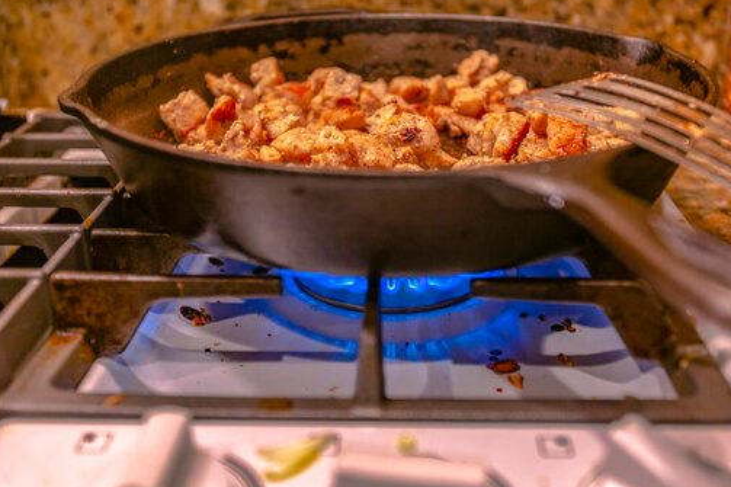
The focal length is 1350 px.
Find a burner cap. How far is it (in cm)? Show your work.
Position in the image: (390, 291)
Opposite edges: (294, 282), (500, 274)
Size in the image = sqrt((500 - 294)**2 + (282 - 274)**2) = 206 px
Physical size ~ 9.1 cm
Distance from the camera = focal length * physical size / size in the image = 1350 * 9.1 / 206 = 59.6 cm
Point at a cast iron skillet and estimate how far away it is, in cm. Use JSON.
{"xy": [420, 199], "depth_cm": 50.9}
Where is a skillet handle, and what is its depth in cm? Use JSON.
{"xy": [675, 255], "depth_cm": 45.7}
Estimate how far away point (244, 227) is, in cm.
53.5
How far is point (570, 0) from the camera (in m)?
0.860
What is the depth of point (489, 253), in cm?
53.8
